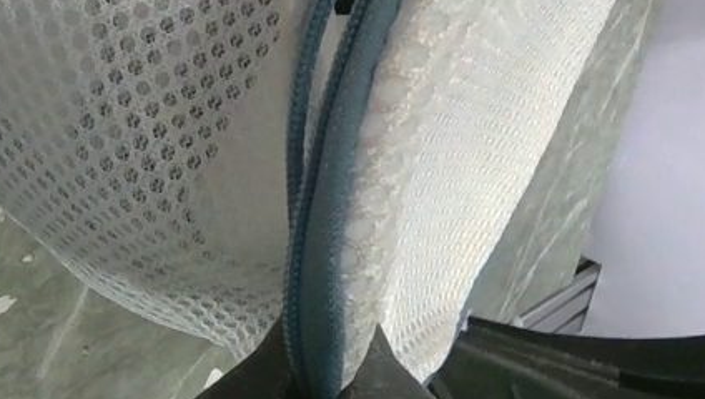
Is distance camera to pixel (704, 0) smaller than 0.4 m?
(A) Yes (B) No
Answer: (B) No
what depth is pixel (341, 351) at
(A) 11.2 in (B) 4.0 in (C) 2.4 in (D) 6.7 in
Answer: (B) 4.0 in
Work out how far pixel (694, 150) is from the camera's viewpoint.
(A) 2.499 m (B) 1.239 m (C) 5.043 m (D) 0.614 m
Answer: (D) 0.614 m
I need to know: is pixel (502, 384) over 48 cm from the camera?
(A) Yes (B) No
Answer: (B) No
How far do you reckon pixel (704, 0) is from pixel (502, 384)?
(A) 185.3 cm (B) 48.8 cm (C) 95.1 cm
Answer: (B) 48.8 cm
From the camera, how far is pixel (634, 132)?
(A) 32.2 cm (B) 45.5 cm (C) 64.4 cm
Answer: (C) 64.4 cm
